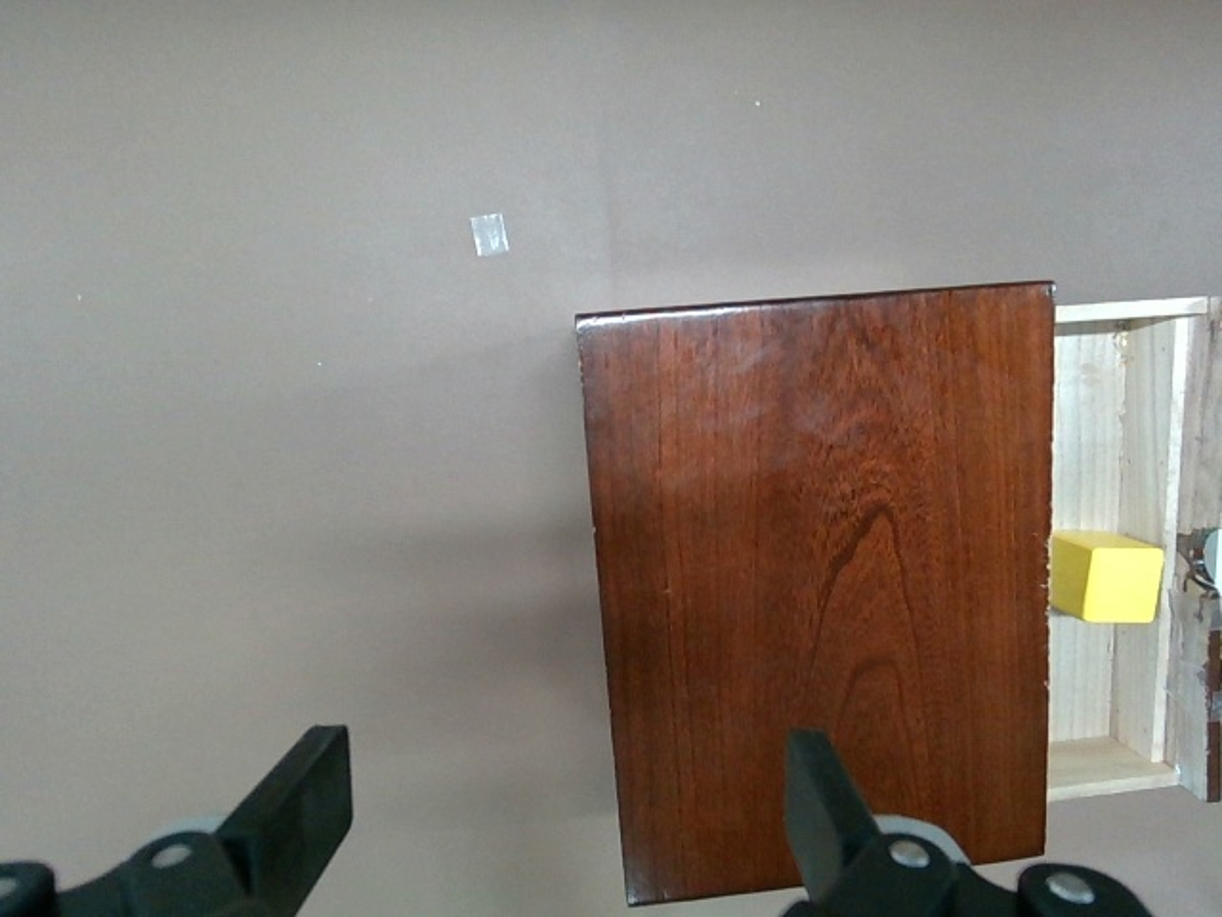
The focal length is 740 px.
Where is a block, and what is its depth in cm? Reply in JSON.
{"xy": [1104, 577], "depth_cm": 45.9}
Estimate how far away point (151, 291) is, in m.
0.558
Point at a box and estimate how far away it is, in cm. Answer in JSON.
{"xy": [821, 575], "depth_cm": 40.8}
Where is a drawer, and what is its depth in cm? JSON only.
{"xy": [1117, 765], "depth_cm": 50.1}
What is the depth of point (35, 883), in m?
0.101
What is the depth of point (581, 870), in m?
0.657
